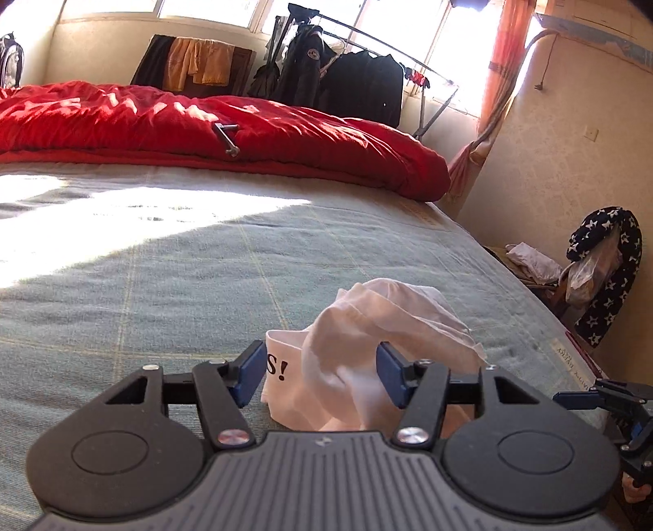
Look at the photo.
camera range to pixel column 272, row 278: 36 cm.
pixel column 430, row 74 camera depth: 212 cm.
viewer distance to pixel column 244, row 165: 66 cm.
closer to camera (pixel column 473, row 389 vs pixel column 330, row 151): Pixel column 473, row 389.
pixel column 135, row 476-to-pixel column 405, row 220 depth gap: 70 cm.
pixel column 330, row 151–pixel column 430, row 74 distance: 218 cm.
